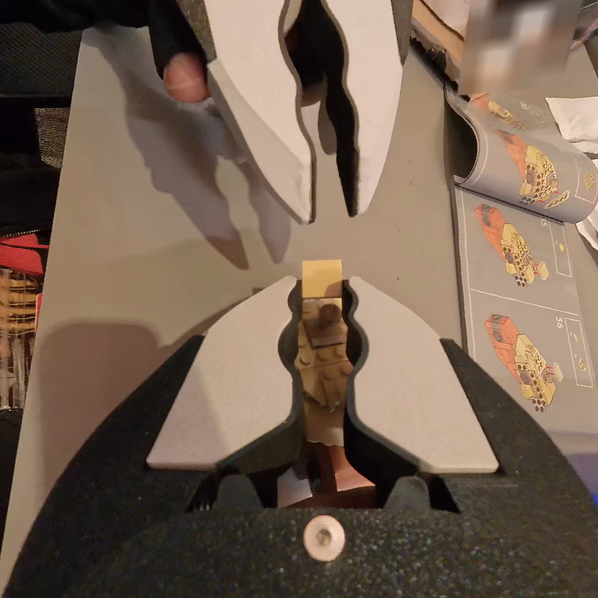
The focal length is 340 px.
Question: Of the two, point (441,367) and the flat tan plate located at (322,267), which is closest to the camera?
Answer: Point (441,367).

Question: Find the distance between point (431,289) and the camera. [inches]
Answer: 9.2 in.

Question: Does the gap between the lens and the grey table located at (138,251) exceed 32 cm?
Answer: Nope.

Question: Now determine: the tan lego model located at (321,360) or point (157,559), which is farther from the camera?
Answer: The tan lego model located at (321,360).

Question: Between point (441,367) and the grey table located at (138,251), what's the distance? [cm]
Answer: 16.4 cm.

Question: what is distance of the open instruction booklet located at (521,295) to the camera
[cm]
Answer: 25.6 cm.

